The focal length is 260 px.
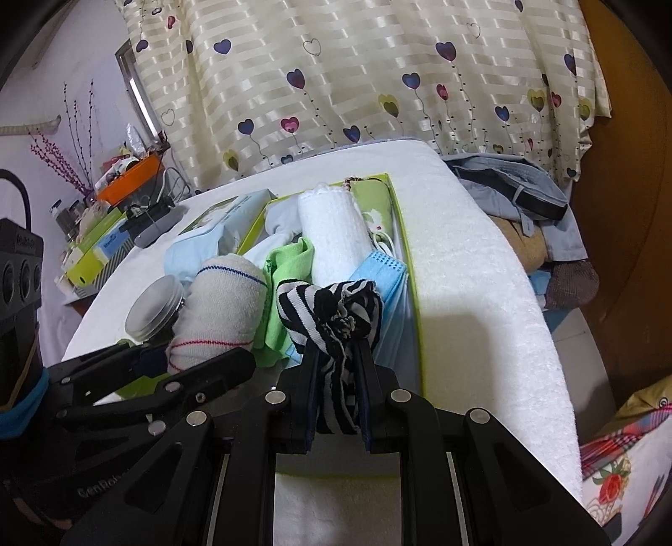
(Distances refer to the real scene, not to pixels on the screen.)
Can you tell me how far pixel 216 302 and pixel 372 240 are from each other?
0.11 metres

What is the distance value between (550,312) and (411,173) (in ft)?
1.71

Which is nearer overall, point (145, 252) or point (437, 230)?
point (437, 230)

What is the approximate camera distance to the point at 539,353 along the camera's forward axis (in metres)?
0.12

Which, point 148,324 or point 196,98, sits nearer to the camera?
point 148,324

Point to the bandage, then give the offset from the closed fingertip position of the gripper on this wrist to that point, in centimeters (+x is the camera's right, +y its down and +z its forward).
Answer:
[223,307], offset (-5.7, -2.4, -0.8)

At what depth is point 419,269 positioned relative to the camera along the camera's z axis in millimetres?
198

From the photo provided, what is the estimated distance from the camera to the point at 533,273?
469mm

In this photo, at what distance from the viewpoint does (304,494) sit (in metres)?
0.10

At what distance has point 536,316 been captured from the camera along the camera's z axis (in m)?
0.14

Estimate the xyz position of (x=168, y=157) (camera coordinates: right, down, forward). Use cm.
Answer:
(-62.3, -46.6, 74.1)

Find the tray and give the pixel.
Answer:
(414, 277)

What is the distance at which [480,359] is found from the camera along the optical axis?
5.16 inches

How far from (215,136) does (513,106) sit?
86.7cm

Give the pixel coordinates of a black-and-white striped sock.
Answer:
(332,311)

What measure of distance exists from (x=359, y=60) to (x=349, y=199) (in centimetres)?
59.2

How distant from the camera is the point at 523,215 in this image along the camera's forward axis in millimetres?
423

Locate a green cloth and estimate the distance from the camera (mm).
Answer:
(290, 269), 155 mm

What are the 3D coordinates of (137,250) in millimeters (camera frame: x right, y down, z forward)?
(-499, -78, 512)

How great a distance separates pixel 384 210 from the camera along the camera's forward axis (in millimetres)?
216

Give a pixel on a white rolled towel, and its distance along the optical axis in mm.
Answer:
(336, 231), 165 mm

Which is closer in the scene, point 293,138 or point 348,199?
point 348,199
